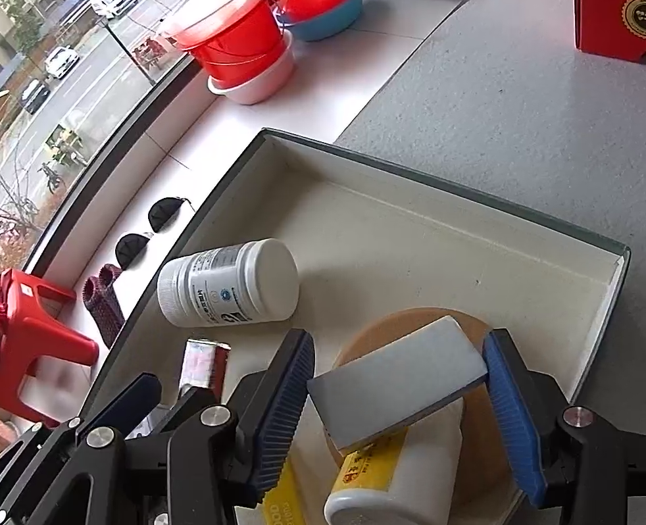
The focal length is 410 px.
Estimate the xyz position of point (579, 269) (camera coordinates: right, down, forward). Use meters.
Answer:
(0.108, 0.004, 0.148)

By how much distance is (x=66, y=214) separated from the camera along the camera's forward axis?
1.196 meters

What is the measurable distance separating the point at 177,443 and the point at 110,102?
1497mm

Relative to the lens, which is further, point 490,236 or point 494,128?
point 494,128

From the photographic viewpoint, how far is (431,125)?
0.742 ft

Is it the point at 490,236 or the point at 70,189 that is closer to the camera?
the point at 490,236

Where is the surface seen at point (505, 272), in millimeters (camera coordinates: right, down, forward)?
(81, 5, 168)

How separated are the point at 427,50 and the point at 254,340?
0.749 ft

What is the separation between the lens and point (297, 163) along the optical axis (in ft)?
0.772

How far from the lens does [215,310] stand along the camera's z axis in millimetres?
187

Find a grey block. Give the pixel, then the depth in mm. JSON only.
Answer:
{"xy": [394, 383], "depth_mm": 110}

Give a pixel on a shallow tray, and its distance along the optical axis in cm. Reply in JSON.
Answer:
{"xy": [433, 189], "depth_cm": 17.1}

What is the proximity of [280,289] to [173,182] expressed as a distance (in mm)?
1212

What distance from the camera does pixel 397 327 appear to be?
0.523 ft

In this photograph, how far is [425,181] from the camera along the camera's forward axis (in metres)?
0.170

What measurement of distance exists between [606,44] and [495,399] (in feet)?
0.783

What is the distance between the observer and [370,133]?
0.243m

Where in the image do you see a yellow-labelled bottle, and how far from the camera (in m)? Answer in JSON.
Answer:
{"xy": [394, 474], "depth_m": 0.094}

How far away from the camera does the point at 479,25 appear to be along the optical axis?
0.251 meters

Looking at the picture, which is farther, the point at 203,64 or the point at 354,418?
the point at 203,64
